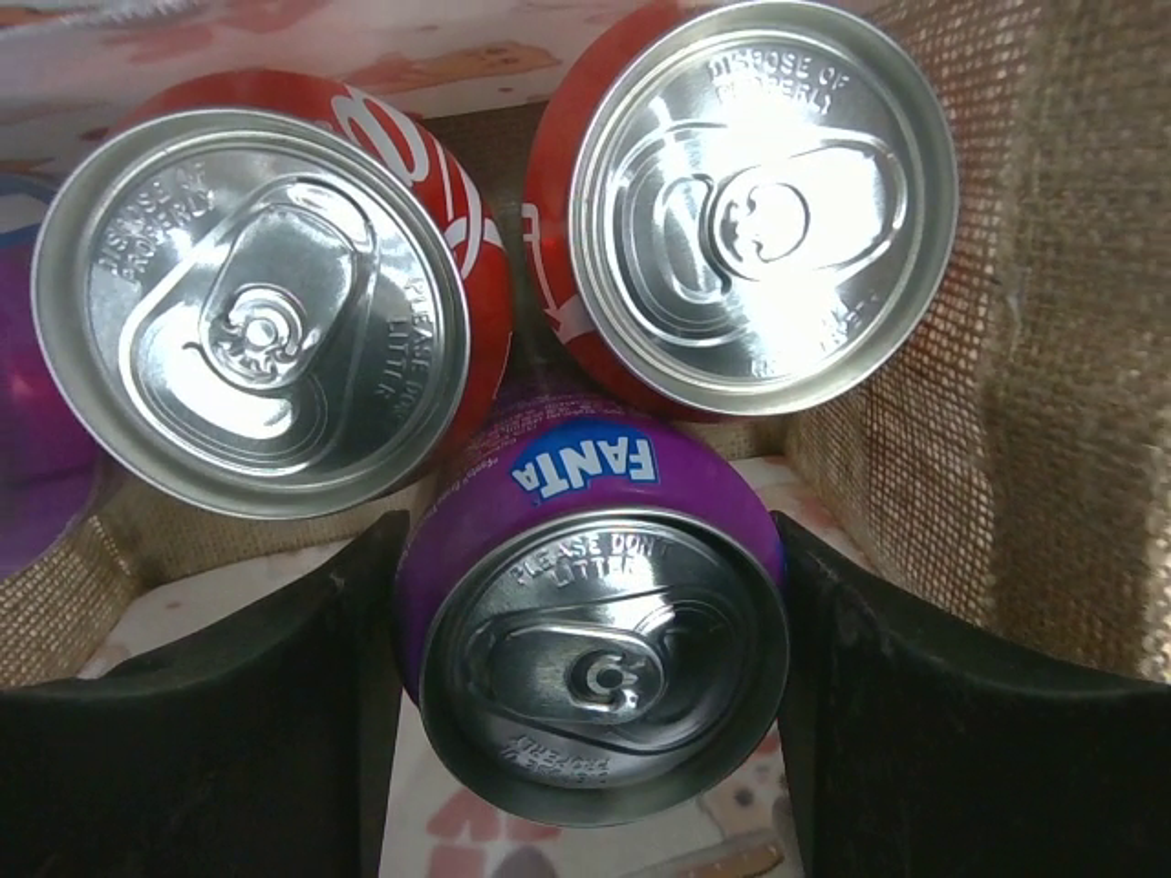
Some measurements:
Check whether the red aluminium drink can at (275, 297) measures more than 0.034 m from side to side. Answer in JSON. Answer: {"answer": true}
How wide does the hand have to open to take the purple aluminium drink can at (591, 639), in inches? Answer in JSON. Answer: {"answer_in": 2.4}
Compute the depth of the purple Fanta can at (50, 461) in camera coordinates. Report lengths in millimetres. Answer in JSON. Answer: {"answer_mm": 103}
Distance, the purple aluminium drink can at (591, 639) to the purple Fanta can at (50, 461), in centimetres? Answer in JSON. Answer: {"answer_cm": 8.3}
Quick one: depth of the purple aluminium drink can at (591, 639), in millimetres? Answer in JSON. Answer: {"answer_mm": 100}
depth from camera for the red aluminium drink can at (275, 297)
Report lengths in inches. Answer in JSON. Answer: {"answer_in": 3.6}
